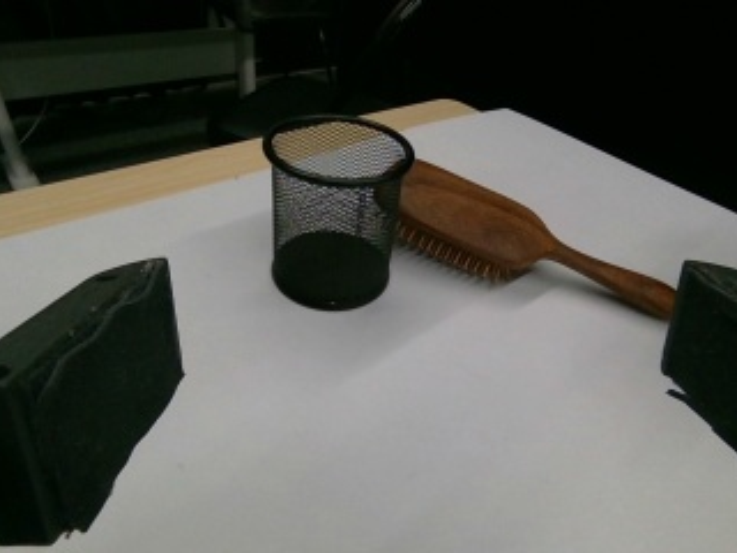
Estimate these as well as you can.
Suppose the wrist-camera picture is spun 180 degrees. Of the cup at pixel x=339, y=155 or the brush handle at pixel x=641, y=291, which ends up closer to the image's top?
the brush handle
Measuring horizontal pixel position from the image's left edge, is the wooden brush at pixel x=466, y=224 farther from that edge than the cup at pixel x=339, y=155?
yes
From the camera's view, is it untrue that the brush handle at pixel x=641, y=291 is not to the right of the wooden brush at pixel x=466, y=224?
yes
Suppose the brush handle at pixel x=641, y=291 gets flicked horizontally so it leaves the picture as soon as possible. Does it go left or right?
right
